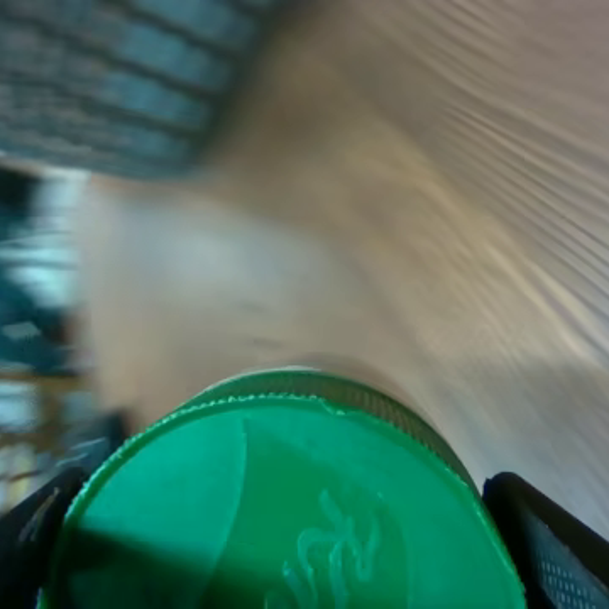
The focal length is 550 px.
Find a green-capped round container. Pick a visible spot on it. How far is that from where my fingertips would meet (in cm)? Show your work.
Where the fingertips would meet: at (301, 503), depth ≈ 9.5 cm
Green-capped round container: at (286, 498), depth ≈ 8.2 cm
Forward = object depth - fingertip depth = 8.2 - 9.5 = -1.3 cm
Right of the fingertips ≈ -0.2 cm
Down from the fingertips ≈ -0.6 cm
Total distance = √(forward² + right² + down²) = √((-1.3)² + (-0.2)² + (-0.6)²) = 1.4 cm
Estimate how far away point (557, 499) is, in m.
0.231
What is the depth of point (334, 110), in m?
0.375
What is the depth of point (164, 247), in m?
0.520
